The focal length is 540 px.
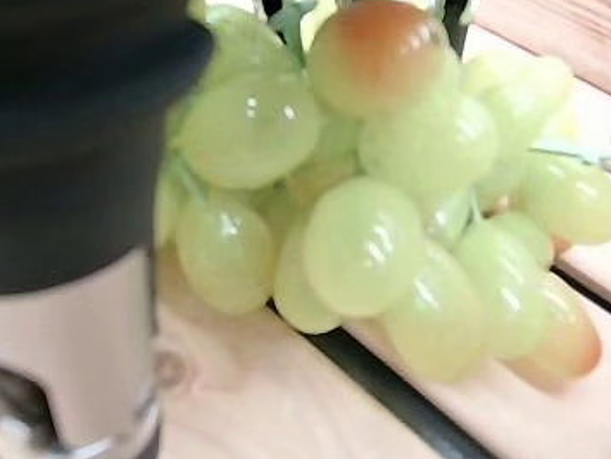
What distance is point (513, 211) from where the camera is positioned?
16.0 centimetres

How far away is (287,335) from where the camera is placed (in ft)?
0.52

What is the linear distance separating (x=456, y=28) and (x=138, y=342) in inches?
4.51

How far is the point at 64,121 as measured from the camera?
0.05m

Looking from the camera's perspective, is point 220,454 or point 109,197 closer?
point 109,197

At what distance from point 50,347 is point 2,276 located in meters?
0.01

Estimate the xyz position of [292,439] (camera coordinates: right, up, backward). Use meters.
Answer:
(-0.003, -0.054, -0.143)

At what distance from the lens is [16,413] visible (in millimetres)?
70

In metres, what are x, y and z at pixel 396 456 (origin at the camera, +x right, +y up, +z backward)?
(0.023, -0.058, -0.144)

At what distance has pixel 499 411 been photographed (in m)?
0.15

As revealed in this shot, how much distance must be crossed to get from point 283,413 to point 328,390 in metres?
0.01

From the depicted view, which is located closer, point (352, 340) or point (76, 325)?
point (76, 325)

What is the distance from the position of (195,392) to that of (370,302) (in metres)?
0.06

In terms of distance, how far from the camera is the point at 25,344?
64mm

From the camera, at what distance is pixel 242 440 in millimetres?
140

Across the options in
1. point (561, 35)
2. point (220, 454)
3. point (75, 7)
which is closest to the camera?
point (75, 7)

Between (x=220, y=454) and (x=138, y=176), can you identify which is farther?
(x=220, y=454)

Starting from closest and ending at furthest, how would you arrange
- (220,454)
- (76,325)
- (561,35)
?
(76,325) → (220,454) → (561,35)

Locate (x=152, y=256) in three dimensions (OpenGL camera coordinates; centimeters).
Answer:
(-2.0, -0.3, -7.0)

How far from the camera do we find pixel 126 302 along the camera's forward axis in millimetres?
68

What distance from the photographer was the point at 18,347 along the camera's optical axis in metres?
0.06
